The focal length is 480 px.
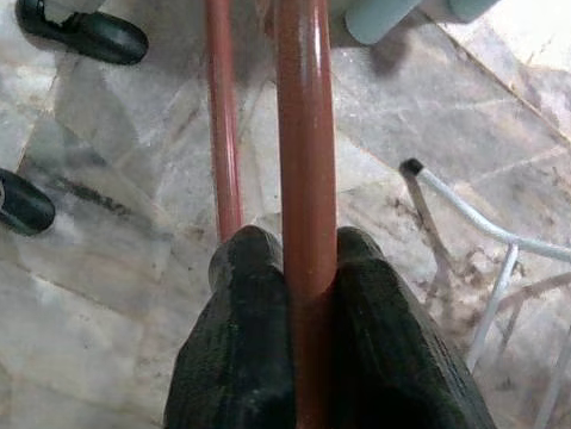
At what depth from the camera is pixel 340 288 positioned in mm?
72

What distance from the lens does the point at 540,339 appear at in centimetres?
98.9

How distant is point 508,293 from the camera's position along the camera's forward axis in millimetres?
967

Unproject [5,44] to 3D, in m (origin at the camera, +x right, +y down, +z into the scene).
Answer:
(-0.395, -0.239, 0.676)

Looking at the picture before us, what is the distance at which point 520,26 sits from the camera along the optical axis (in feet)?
3.27

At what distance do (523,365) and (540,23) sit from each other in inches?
27.04

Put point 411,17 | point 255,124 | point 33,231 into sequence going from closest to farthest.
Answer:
point 33,231
point 255,124
point 411,17

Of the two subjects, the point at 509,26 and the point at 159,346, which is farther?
the point at 509,26

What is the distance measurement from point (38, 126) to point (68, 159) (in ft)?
0.20

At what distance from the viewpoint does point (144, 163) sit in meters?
0.73

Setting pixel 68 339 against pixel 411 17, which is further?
pixel 411 17

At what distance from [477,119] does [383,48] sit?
0.775 ft

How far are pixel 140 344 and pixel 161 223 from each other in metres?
0.19

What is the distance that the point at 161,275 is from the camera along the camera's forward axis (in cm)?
74.6

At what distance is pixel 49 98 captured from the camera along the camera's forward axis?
693 mm

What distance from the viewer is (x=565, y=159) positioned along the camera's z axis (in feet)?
3.38

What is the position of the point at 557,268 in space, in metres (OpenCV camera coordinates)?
(0.554, 0.112, 1.008)

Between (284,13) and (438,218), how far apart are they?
898 millimetres

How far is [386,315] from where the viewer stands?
6.4 cm

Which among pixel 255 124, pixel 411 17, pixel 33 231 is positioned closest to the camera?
pixel 33 231

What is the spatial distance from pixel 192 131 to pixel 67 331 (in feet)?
1.18

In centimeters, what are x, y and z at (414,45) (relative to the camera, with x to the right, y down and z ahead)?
(23.5, -30.8, 91.7)
